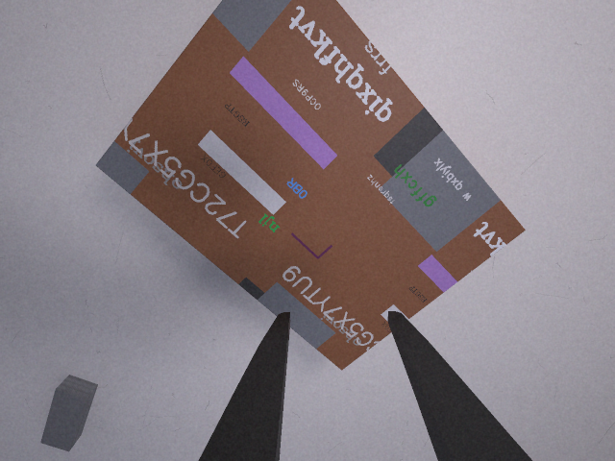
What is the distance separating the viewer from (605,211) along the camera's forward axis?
0.838ft

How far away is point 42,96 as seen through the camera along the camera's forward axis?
9.06 inches

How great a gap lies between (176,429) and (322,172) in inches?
12.49

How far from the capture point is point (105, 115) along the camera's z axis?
23.4cm

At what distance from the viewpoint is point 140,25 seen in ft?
0.705

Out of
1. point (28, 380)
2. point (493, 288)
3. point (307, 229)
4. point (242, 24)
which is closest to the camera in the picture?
point (242, 24)

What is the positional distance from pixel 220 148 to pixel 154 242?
0.115 m

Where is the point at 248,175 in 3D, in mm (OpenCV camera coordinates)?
(-38, -36, 208)

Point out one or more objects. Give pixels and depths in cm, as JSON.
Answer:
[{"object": "box", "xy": [308, 173], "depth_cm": 20.7}, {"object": "block", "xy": [68, 412], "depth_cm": 30.7}]

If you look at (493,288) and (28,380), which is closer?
(493,288)

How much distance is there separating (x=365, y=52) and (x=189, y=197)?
0.141 m

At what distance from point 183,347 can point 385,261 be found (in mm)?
208

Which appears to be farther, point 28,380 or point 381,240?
point 28,380

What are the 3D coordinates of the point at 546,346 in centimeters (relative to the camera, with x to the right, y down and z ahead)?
(22.3, 10.8, 29.9)

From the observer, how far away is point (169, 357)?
1.007 ft

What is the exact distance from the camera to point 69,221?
10.30 inches

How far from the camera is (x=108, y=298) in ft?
0.937

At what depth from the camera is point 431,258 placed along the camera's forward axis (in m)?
0.227
